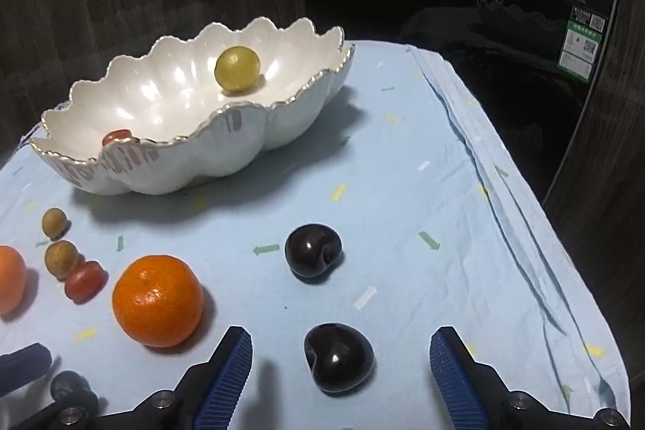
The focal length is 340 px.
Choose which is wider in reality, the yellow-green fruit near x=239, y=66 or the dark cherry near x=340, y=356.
yellow-green fruit
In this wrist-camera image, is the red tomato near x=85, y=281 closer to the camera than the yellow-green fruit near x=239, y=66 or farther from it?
closer
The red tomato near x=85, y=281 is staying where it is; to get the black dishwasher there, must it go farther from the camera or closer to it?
closer
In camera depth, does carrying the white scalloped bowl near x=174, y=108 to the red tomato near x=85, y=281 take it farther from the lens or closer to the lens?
closer
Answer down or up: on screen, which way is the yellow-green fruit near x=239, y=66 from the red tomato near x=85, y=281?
up
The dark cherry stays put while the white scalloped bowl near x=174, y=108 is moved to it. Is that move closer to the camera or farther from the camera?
closer
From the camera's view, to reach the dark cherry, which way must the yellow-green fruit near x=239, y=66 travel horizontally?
right
